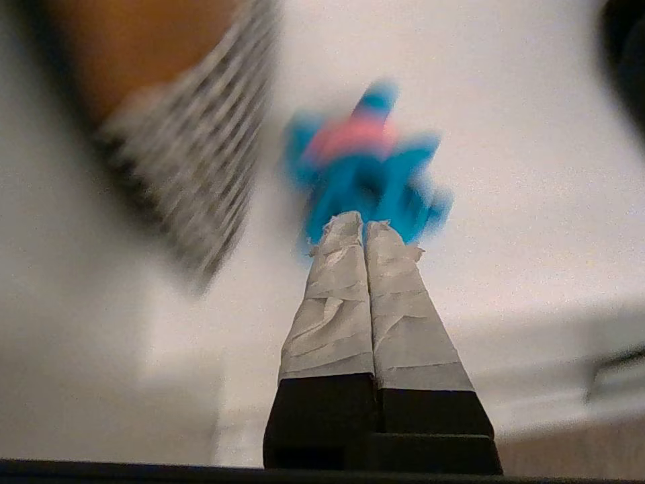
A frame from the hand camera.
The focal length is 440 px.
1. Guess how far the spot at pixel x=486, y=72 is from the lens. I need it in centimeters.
59.2 cm
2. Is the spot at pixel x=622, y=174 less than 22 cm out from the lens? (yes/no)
no
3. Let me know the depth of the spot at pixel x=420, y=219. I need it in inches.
15.2 in
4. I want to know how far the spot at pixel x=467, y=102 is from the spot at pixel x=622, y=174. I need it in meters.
0.201 m
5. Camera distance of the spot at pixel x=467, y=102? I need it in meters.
0.561 m
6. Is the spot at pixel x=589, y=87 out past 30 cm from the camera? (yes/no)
yes
